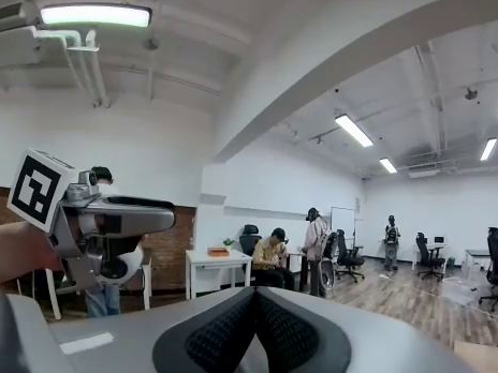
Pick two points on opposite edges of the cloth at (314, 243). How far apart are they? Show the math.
Physical size ~ 71.9 cm
Endpoints: (311, 261), (319, 217)
Size in the image = sqrt((319 - 311)**2 + (261 - 217)**2) = 45 px
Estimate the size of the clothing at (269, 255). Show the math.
Physical size ~ 44.6 cm
Endpoints: (269, 241), (269, 269)
Size in the image = 269 - 241 = 28 px
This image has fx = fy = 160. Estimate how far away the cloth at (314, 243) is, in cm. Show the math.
Depth = focal length * physical size / size in the image = 160 * 71.9 / 45 = 255.6 cm
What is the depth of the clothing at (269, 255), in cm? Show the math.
Depth = focal length * physical size / size in the image = 160 * 44.6 / 28 = 254.9 cm
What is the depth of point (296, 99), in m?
1.100
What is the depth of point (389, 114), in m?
2.520
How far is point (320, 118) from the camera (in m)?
2.977
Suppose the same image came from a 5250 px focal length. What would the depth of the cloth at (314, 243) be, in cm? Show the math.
Depth = focal length * physical size / size in the image = 5250 * 71.9 / 45 = 8388.3 cm
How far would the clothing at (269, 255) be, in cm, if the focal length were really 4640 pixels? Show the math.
Depth = focal length * physical size / size in the image = 4640 * 44.6 / 28 = 7390.9 cm
